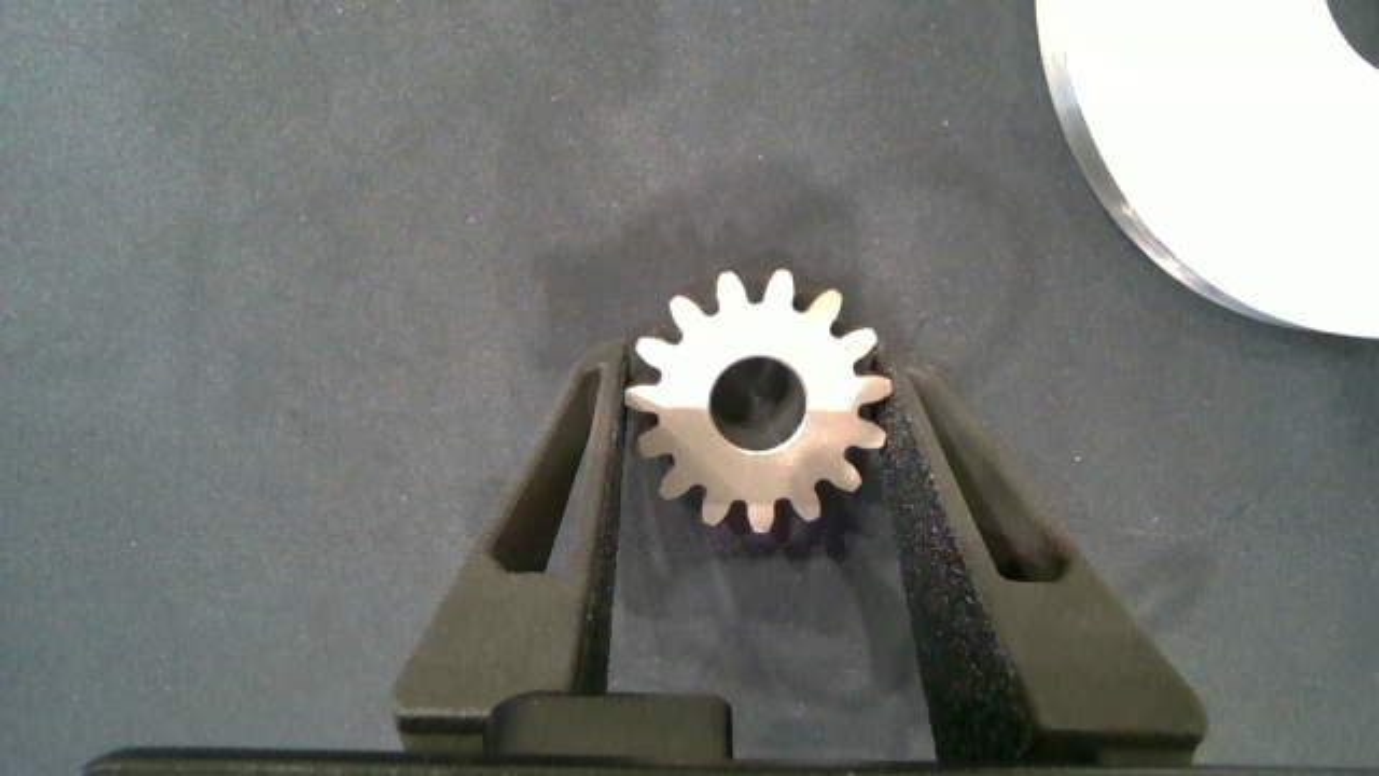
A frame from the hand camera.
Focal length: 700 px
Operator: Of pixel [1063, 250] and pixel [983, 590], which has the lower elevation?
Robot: Pixel [1063, 250]
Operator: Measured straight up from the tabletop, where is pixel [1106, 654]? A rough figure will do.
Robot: 71 mm
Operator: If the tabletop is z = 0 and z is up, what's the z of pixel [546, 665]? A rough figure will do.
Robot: 71 mm
